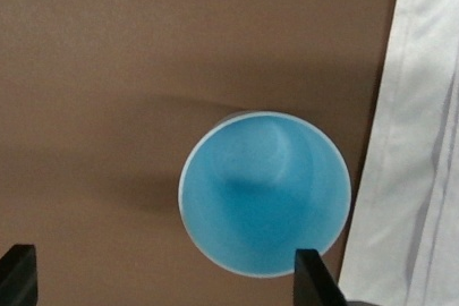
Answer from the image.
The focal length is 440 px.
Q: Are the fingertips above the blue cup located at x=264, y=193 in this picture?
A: No.
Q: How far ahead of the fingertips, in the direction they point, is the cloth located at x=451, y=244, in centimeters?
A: Approximately 11.0 cm.
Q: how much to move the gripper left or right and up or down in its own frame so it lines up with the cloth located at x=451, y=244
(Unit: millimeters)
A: Go 174 mm right and 38 mm down.
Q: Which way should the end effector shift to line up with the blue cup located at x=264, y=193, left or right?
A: Right, as far as I can tell.
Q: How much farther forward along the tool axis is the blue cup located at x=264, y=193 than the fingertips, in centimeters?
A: Estimated 11.3 cm.
